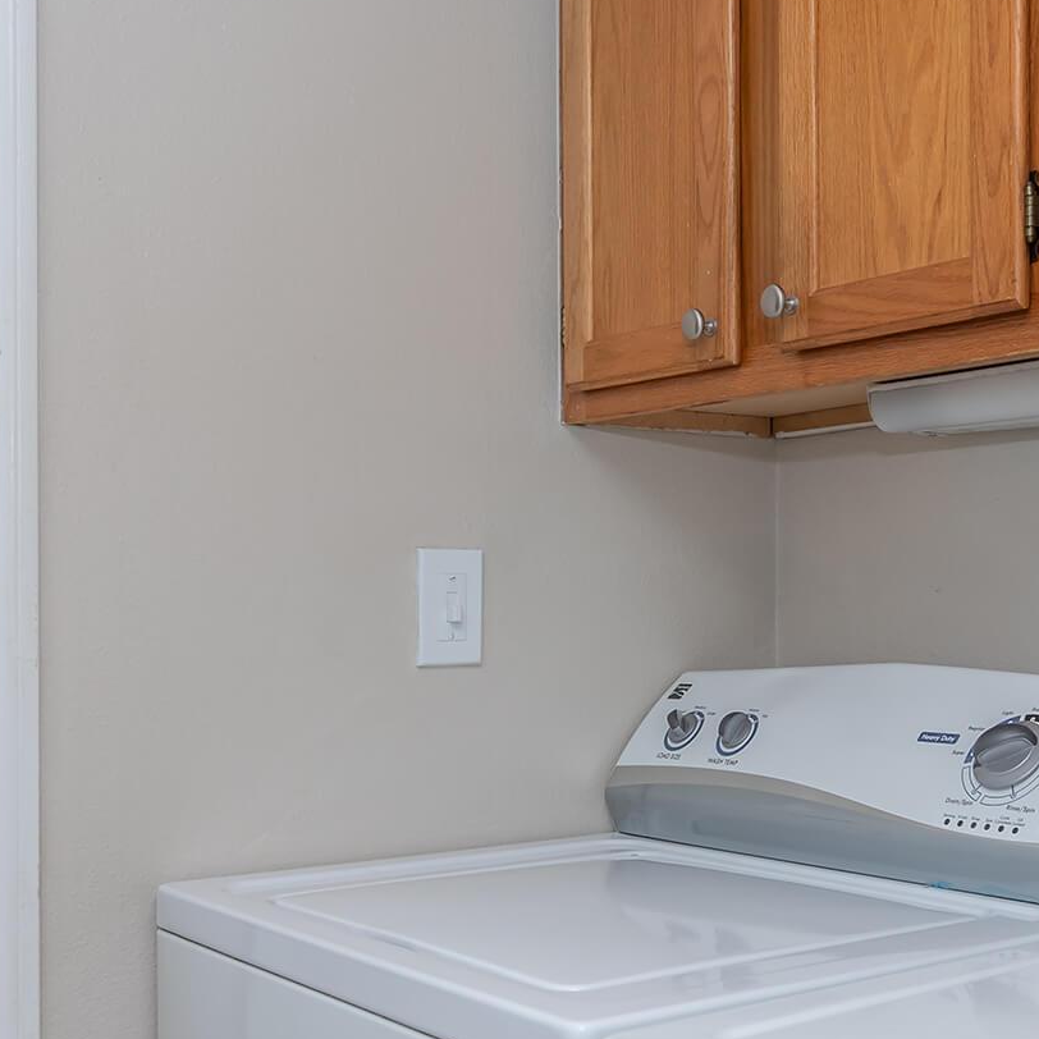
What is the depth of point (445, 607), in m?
1.753
